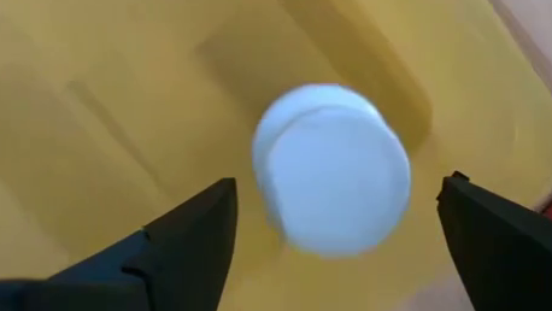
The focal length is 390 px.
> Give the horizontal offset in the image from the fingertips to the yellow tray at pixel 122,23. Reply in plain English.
The lateral offset of the yellow tray at pixel 122,23 from the gripper fingertips is 87 millimeters left.
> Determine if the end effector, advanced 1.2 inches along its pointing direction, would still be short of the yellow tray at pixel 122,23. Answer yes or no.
Yes.
